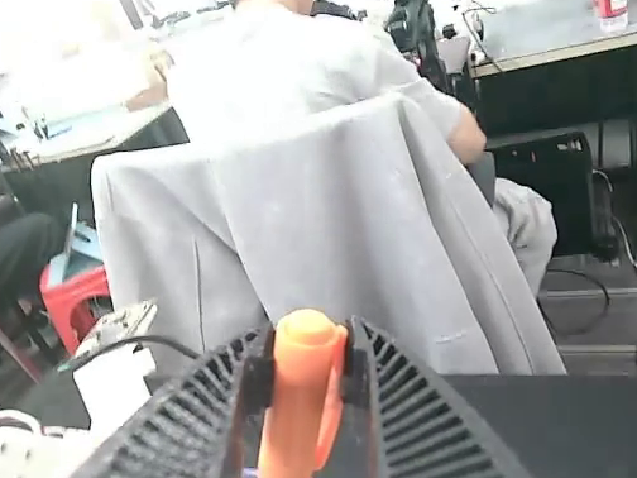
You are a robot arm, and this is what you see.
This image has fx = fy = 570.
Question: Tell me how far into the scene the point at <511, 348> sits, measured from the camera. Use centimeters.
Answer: about 69.3 cm

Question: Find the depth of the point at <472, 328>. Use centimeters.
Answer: about 67.1 cm

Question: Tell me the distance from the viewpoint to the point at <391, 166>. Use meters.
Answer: about 0.628 m

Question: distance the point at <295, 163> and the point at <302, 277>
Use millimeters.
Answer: about 142 mm

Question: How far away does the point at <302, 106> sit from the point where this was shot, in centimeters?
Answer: about 77.7 cm

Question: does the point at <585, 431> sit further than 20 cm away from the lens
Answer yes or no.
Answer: yes

